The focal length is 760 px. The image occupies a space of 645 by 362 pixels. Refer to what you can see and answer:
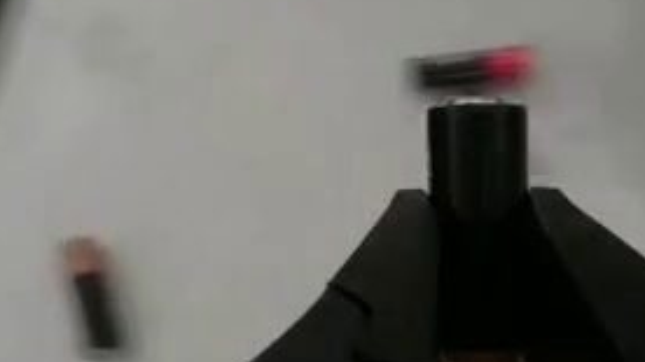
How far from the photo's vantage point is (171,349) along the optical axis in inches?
11.89

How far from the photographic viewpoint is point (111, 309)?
0.308m

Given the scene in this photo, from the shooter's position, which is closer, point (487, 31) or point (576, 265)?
point (576, 265)

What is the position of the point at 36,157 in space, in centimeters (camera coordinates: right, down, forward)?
(-12.6, -1.2, 35.3)

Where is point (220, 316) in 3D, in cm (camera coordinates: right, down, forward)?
(-3.8, 5.1, 30.1)

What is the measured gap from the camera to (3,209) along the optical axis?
346mm

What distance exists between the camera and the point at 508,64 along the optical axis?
30.0cm

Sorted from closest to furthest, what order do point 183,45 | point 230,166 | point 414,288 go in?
point 414,288, point 230,166, point 183,45

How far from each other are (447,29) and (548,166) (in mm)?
77

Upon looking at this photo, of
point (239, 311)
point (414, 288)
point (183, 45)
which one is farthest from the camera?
point (183, 45)

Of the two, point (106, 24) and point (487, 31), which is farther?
point (106, 24)

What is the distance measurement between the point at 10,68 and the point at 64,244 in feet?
0.334

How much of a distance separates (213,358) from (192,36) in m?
0.148

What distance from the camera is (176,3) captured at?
0.367 m

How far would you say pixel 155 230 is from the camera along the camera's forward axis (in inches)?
12.71

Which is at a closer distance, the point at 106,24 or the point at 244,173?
the point at 244,173

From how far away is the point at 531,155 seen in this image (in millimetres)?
292

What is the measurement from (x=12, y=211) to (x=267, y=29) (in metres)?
0.135

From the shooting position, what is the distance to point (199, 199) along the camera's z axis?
1.059ft

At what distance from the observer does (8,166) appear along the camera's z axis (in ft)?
1.161

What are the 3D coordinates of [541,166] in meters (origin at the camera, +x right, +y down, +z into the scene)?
(0.085, -0.005, 0.288)

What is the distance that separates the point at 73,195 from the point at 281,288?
0.105m

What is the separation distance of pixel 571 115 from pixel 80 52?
0.230 meters
